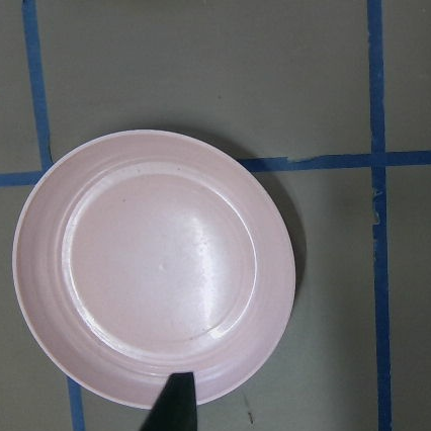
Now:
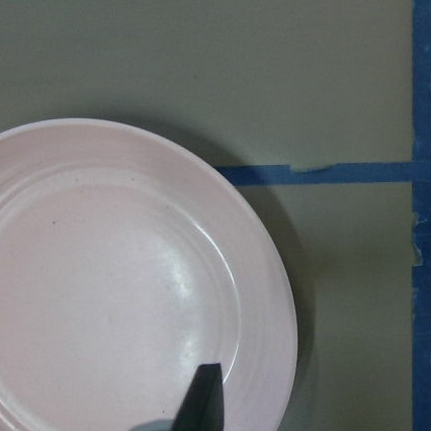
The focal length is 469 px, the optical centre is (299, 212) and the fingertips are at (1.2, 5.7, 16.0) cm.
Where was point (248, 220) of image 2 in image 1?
[260, 195]
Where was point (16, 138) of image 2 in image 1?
[98, 144]
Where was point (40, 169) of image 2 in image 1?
[114, 164]
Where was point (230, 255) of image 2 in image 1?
[248, 220]
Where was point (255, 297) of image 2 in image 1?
[266, 249]
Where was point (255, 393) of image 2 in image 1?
[268, 315]
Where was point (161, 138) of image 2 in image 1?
[198, 141]
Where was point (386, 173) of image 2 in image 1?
[354, 161]
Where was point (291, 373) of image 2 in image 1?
[292, 300]
